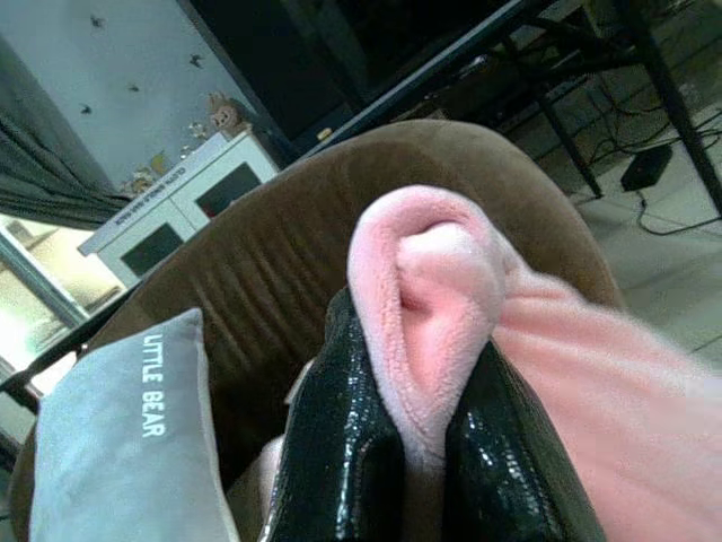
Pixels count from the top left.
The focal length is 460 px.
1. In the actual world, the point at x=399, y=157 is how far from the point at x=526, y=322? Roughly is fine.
About 51 centimetres.
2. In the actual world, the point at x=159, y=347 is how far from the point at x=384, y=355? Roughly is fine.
About 62 centimetres.
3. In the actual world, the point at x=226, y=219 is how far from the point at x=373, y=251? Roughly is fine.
About 80 centimetres.
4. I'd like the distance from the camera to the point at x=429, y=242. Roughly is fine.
About 7 centimetres.
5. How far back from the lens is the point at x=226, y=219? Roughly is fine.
About 83 centimetres.
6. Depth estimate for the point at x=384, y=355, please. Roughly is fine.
About 6 centimetres.
